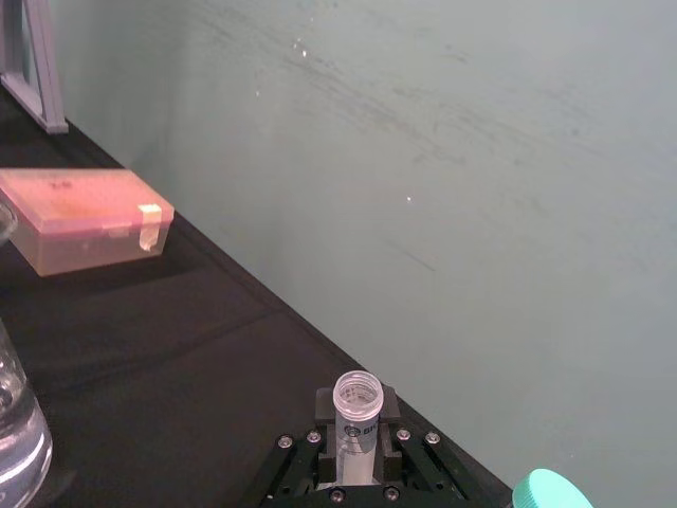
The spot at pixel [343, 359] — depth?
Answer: 403 millimeters
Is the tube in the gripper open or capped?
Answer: Open, with no cap on
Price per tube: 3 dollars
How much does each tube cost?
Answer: 3 dollars
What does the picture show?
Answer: A black gripper holds a clear plastic tube over a dark surface, with a pink-lidded box, a clear container and a turquoise cap nearby, beside a plain pale wall.
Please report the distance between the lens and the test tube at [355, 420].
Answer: 142 millimeters
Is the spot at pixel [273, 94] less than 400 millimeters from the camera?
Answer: No
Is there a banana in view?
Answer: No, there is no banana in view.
